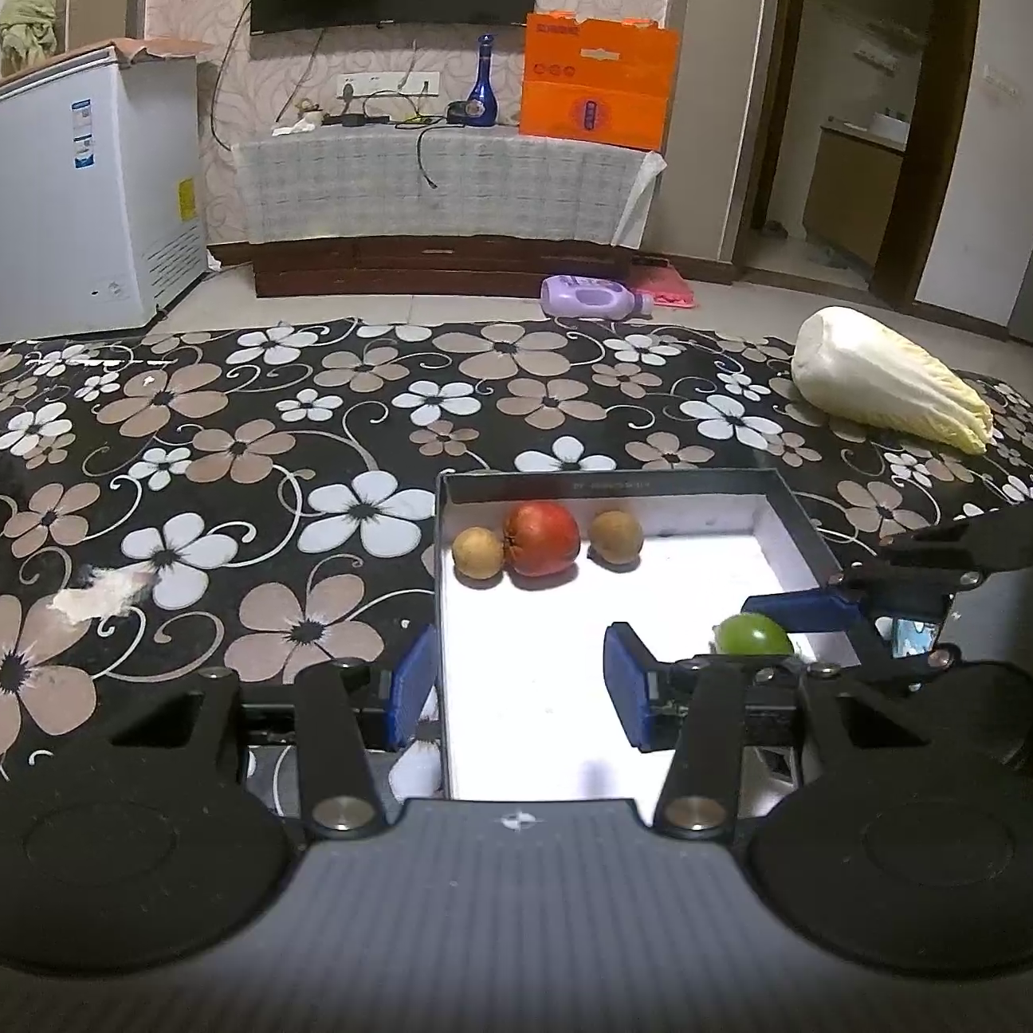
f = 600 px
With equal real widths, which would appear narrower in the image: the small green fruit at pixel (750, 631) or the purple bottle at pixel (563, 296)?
the purple bottle
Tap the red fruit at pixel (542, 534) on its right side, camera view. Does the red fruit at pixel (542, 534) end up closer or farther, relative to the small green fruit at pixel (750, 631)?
farther
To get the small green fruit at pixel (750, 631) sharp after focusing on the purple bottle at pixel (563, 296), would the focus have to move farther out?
no
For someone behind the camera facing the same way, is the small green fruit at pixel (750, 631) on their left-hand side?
no
